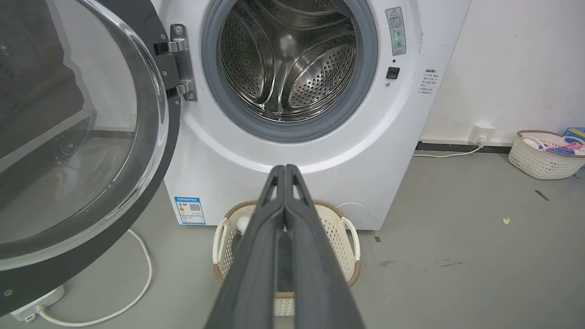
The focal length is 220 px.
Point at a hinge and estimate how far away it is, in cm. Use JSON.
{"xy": [179, 49], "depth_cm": 39.9}
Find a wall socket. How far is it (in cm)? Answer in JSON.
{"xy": [484, 129], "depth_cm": 103.9}
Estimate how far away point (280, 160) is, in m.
0.541
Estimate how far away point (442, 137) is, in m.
1.100
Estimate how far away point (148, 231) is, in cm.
66.1
